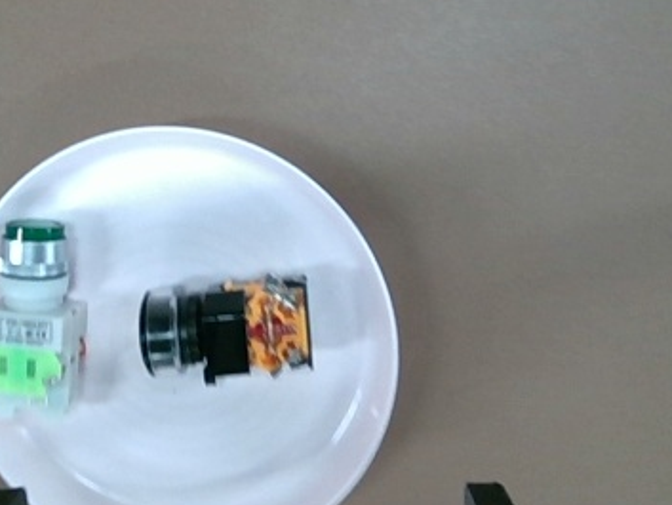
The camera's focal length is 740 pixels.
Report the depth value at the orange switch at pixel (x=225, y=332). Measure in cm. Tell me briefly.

The estimated depth of the orange switch at pixel (x=225, y=332) from the camera is 28.6 cm.

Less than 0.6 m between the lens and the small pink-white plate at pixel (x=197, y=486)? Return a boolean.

true

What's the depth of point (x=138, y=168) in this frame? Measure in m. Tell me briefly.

Relative to the camera, point (x=138, y=168) sits at a depth of 0.299 m.

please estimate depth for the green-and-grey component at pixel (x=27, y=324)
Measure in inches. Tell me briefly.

The green-and-grey component at pixel (x=27, y=324) has a depth from the camera of 11.2 in.

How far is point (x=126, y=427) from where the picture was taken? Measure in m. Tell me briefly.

Relative to the camera, point (x=126, y=427) sits at a depth of 0.323 m.

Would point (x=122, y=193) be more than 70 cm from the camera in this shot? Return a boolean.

false

